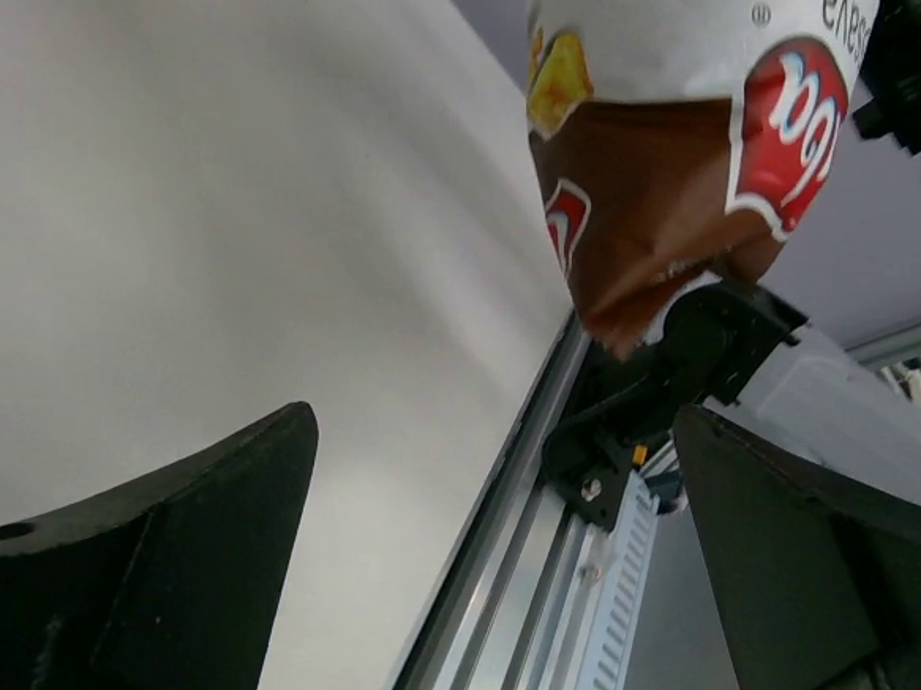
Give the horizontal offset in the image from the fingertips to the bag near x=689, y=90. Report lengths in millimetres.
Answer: right 48 mm
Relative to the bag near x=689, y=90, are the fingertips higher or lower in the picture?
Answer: lower
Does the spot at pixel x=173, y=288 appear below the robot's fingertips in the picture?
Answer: no
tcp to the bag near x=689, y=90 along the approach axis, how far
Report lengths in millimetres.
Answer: about 69 mm
